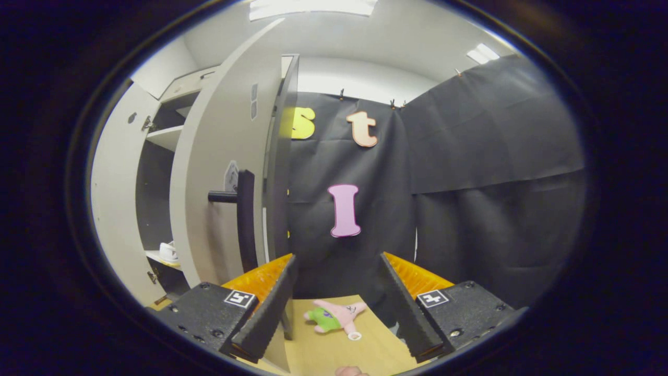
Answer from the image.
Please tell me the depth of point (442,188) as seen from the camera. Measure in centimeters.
72.2 centimeters
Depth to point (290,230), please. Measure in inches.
31.3 inches
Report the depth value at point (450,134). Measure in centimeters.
64.2 centimeters
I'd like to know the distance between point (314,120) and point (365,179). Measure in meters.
0.495 meters
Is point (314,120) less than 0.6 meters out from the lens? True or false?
false
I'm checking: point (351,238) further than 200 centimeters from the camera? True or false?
false
